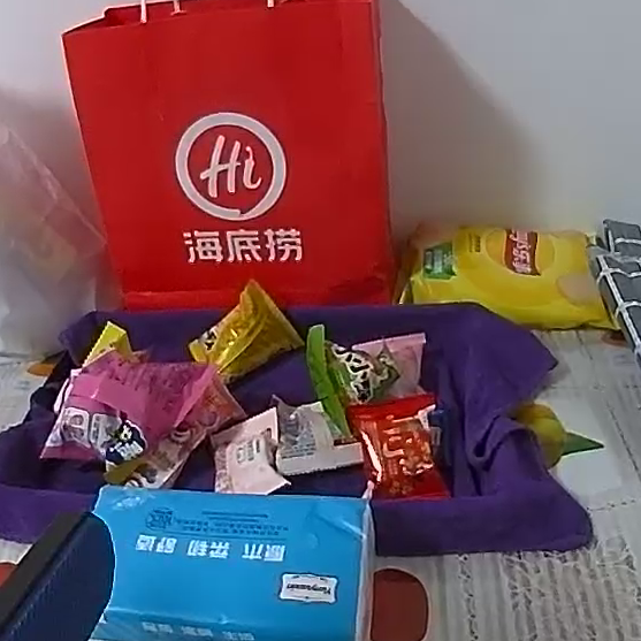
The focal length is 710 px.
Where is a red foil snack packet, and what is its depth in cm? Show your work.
Location: (394, 432)
Opposite edges: (364, 455), (435, 445)
Apparent size = √((435 − 364)² + (455 − 445)²) = 72 px
Real size ≈ 4.3 cm
Depth = focal length × real size ÷ apparent size = 710 × 4.3 ÷ 72 = 42.4 cm
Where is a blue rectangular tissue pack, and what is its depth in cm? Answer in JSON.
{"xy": [234, 582], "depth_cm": 31.4}
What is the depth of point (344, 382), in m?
0.442
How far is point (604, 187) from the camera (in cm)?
63.3
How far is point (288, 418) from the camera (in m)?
0.478
